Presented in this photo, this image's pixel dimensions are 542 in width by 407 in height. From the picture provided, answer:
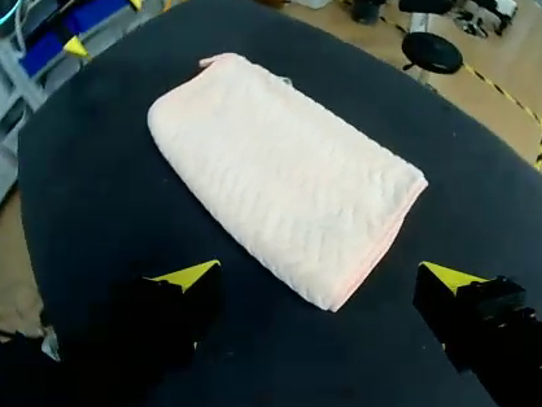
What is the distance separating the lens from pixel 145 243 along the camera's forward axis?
32.2 cm

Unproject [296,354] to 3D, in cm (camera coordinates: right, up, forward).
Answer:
(1.9, -15.3, 24.5)

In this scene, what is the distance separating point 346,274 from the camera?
226 millimetres

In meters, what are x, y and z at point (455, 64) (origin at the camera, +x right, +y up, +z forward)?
(0.789, 0.605, 0.875)

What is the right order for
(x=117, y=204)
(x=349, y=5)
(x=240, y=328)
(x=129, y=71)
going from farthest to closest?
(x=349, y=5), (x=129, y=71), (x=117, y=204), (x=240, y=328)

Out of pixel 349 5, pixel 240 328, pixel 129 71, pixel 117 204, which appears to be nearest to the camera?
pixel 240 328

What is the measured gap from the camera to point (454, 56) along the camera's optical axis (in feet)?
2.914

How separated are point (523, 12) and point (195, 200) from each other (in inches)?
164.79

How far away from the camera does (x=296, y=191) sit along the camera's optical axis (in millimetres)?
284

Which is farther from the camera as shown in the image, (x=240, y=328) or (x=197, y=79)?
(x=197, y=79)

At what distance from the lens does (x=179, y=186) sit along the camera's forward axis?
346mm

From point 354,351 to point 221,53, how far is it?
0.505 metres

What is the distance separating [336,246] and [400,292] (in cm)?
8.9

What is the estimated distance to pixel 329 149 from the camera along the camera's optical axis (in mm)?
305

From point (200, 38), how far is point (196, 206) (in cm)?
38.2

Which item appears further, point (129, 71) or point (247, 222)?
point (129, 71)

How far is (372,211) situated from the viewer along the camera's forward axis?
0.842 ft

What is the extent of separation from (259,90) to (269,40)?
0.166 meters

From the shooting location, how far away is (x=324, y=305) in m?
0.231

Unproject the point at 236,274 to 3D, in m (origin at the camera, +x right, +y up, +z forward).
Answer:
(-0.039, -0.076, 0.289)

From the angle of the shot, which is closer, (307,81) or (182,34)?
(307,81)

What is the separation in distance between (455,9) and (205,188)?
2779 mm

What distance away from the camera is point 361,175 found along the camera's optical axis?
28.2 centimetres
